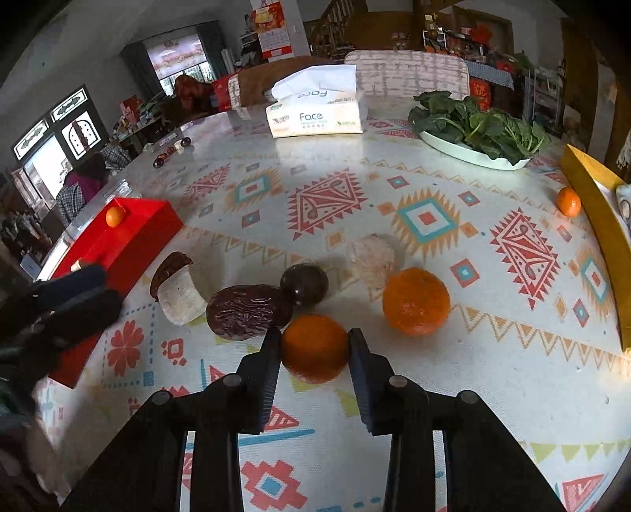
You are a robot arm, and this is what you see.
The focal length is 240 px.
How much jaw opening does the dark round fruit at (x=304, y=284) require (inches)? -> about 1.0in
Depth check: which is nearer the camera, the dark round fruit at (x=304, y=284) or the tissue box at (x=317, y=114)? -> the dark round fruit
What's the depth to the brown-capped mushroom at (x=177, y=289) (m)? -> about 0.140m
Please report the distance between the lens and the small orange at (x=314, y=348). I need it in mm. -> about 103mm
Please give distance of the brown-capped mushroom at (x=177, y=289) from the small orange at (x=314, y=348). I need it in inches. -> about 3.9in
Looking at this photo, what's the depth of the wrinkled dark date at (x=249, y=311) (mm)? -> about 123mm
